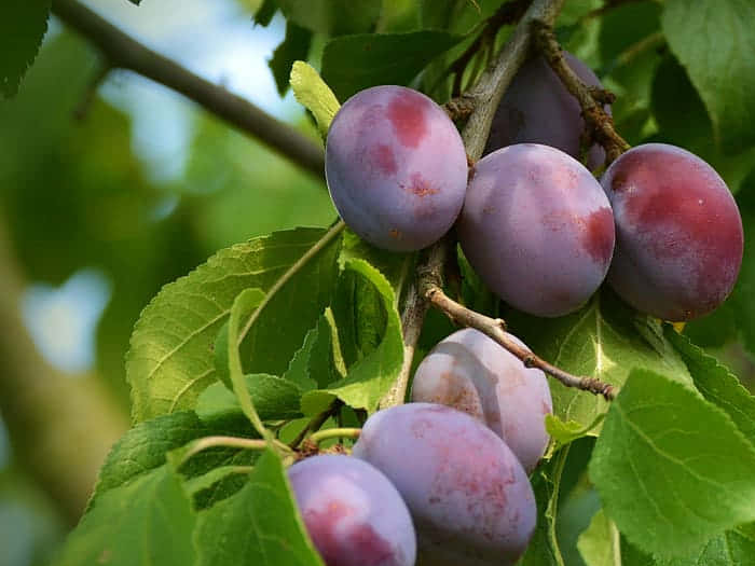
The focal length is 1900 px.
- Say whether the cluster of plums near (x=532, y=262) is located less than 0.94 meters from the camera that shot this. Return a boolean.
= true
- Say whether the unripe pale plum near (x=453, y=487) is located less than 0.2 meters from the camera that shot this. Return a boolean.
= false
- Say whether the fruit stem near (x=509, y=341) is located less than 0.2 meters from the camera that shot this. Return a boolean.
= false
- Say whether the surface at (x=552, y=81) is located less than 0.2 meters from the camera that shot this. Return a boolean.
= false
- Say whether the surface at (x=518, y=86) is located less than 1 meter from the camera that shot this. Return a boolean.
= true
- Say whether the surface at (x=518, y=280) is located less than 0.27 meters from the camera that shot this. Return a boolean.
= false
